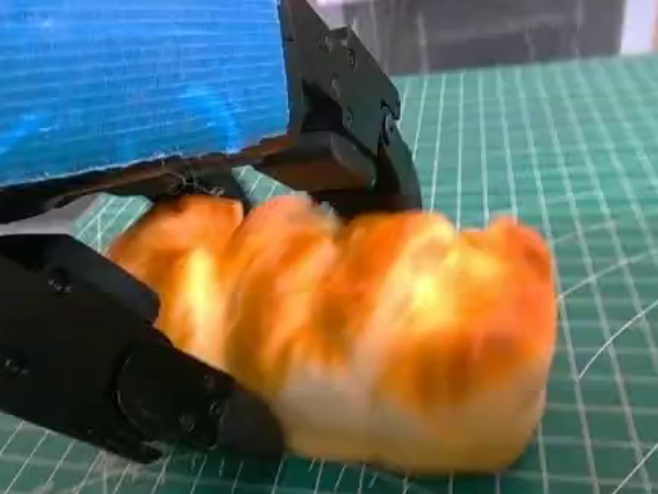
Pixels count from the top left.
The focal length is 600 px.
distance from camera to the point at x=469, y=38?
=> 124.3 cm
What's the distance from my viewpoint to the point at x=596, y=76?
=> 30.0 cm
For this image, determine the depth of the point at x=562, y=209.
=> 20.7 cm
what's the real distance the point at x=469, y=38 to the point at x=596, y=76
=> 101.5 cm
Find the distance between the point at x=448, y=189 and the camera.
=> 23.0 cm
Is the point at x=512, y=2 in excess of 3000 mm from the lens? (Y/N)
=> N
